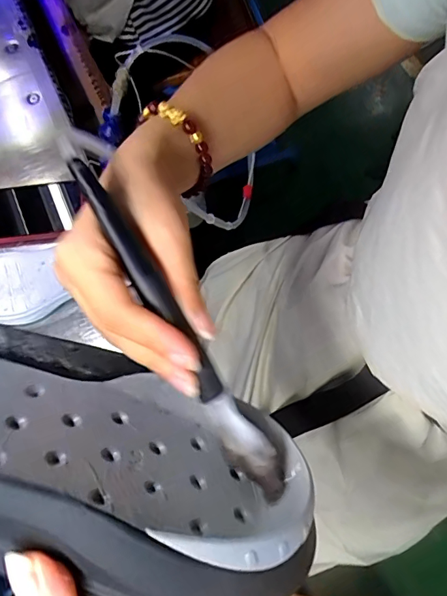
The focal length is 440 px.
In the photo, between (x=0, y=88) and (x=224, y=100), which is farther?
(x=0, y=88)

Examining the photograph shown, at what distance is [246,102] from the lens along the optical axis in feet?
0.993

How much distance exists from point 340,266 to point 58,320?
1.127ft

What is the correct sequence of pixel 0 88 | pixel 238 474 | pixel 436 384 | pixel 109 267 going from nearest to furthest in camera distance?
pixel 109 267
pixel 238 474
pixel 436 384
pixel 0 88

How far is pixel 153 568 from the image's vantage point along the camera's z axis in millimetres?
150

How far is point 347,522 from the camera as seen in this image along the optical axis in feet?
1.505

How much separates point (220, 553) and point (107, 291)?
0.361 feet

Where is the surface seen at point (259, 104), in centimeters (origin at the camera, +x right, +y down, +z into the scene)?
(2.5, -13.7, 31.1)

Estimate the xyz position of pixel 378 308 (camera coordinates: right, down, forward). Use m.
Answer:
(0.100, 0.007, 0.284)

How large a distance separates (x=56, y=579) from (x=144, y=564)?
0.028m

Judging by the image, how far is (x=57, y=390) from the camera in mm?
216

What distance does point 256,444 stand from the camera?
8.14 inches

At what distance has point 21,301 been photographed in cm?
52.5

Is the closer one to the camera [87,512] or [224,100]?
[87,512]

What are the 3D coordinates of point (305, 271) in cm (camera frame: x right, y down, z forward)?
(7.9, -2.6, 42.8)

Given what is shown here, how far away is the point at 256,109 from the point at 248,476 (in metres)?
0.239

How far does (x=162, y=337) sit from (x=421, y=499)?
1.244ft

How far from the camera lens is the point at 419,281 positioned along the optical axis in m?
0.231

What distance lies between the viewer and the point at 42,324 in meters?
0.532

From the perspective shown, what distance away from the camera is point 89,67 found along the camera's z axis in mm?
750

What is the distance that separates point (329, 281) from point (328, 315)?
1.20 inches

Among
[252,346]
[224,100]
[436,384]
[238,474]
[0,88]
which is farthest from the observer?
[0,88]

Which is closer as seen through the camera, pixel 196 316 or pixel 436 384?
pixel 196 316
